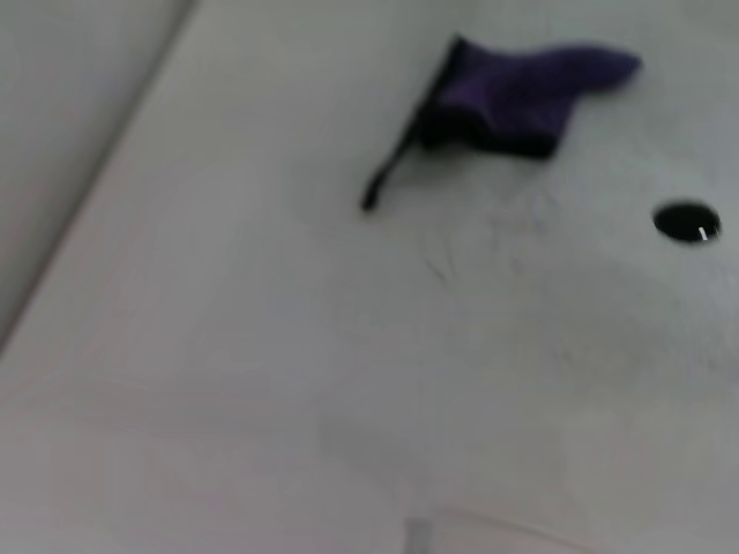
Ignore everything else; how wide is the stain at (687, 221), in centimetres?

3.4 centimetres.

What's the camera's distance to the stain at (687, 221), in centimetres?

39.1 centimetres.

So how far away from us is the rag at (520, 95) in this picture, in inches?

17.5 inches.

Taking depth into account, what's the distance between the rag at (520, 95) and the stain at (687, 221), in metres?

0.127 metres.

